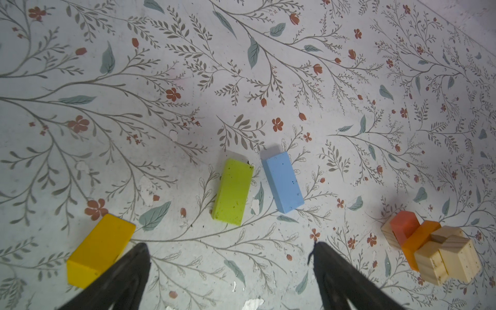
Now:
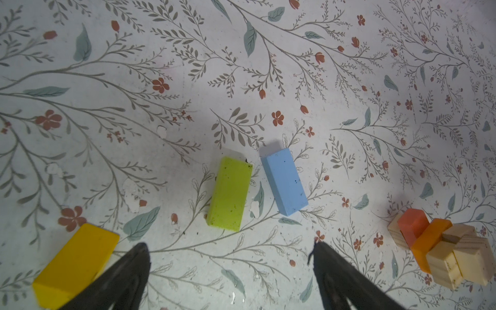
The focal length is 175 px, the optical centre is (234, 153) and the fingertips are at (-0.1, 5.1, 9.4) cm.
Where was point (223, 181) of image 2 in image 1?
[227, 180]
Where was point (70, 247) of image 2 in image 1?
[94, 233]
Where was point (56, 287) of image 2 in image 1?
[86, 265]
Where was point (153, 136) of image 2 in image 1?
[166, 139]
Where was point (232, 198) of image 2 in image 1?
[234, 195]
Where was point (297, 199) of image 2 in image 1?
[294, 198]
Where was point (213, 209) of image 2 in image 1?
[218, 205]
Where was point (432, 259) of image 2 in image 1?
[420, 257]
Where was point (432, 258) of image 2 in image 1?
[420, 256]
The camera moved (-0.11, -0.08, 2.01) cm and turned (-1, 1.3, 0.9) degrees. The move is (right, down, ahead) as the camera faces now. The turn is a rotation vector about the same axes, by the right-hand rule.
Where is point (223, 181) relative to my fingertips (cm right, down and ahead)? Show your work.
In image 1: (227, 180)
Lens distortion: small
Without the rotation = (227, 180) rotated by (1, -1.3, -0.9) degrees = (223, 177)
Parallax in y = 177 - 181 = -4 px, too small to triangulate
Depth: about 16.1 cm
Right of the camera: about -1.0 cm
Down from the camera: about 2.4 cm
Offset = (right, down, depth) - fingertips = (-1.0, 2.4, 16.1) - (-0.1, 5.1, 9.4) = (-0.9, -2.7, 6.7) cm
Between the fingers? no
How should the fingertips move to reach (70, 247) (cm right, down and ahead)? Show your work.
In image 1: (94, 233)
Lens distortion: small
Without the rotation = (94, 233) rotated by (1, -1.3, -0.9) degrees = (90, 233)
Parallax in x = 90 - 70 = 20 px
Pixels from centre = 90 - 234 = -144 px
Depth = (focal length * move right - pixels from centre * move ahead) / parallax = (175 * (-0.11) - (-144) * 2.01) / 20 = (-19.25 - (-289.44)) / 20 = 270.19 / 20 = 13.5 cm
Right of the camera: about -12.7 cm
Down from the camera: about 6.8 cm
Offset = (right, down, depth) - fingertips = (-12.7, 6.8, 13.5) - (-0.1, 5.1, 9.4) = (-12.6, 1.7, 4.1) cm
Between the fingers? no
